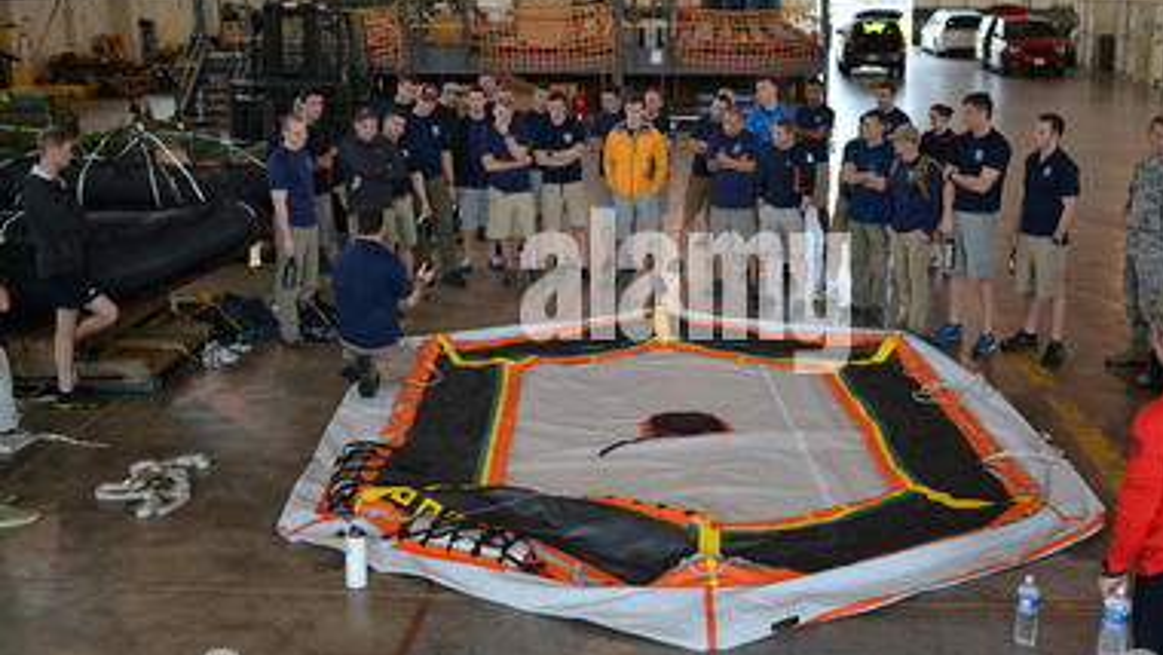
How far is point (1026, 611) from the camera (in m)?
5.219
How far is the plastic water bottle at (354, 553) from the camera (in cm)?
575.0
